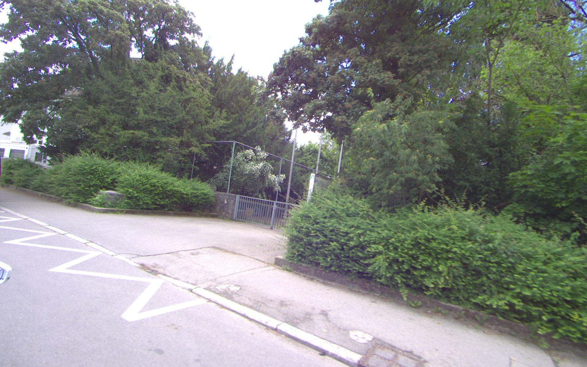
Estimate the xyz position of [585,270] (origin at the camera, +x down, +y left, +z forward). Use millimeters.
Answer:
(959, -3670, 3806)

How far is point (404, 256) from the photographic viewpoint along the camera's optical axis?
4668 mm

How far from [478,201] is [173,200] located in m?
10.2

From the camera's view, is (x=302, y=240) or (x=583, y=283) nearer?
(x=583, y=283)

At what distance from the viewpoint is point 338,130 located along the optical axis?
24.3ft

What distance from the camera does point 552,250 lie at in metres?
4.03

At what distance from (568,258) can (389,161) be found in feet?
8.64

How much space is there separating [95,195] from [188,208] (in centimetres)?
347

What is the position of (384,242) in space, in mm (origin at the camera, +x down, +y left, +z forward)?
(800, -1476, 4946)

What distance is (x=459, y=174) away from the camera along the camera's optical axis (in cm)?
666

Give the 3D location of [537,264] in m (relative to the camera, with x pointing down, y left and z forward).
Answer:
(0.97, -3.39, 4.21)

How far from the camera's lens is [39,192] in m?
12.1

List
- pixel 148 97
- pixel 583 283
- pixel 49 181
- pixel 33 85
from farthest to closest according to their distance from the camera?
pixel 33 85, pixel 148 97, pixel 49 181, pixel 583 283

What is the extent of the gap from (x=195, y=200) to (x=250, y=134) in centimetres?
737

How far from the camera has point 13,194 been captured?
11.7 metres

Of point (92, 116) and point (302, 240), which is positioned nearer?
point (302, 240)

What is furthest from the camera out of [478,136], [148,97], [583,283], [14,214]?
[148,97]

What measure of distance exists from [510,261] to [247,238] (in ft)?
20.9

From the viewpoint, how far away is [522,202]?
6444 mm

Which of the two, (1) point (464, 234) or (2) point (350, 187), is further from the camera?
(2) point (350, 187)

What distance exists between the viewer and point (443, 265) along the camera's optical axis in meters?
4.37

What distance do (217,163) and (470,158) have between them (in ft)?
54.1

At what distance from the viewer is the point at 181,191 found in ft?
38.8
